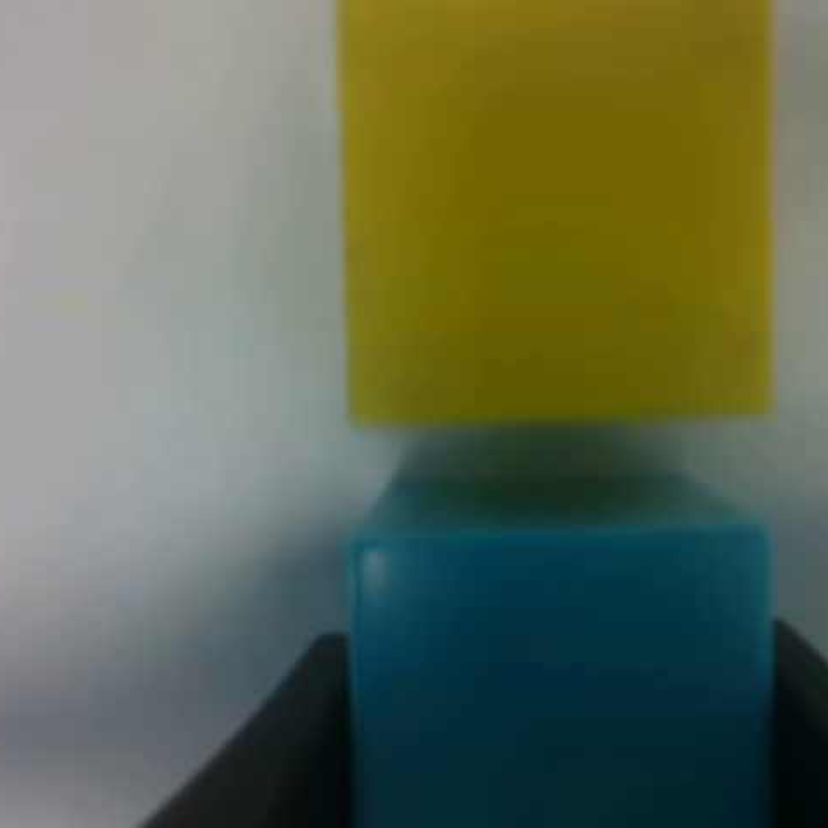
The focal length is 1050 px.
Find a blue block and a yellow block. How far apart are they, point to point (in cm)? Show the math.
Blue block: pixel (561, 639), depth ≈ 10.6 cm
Yellow block: pixel (558, 171), depth ≈ 10.0 cm
Gap in the image plane ≈ 4.6 cm
Depth gap = 10.6 - 10.0 = 0.6 cm
Distance = √(gap in the image plane² + depth gap²) = √(4.6² + 0.6²) = 4.6 cm
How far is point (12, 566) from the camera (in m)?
0.13
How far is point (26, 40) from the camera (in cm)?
13.0
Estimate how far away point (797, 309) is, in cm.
12.9
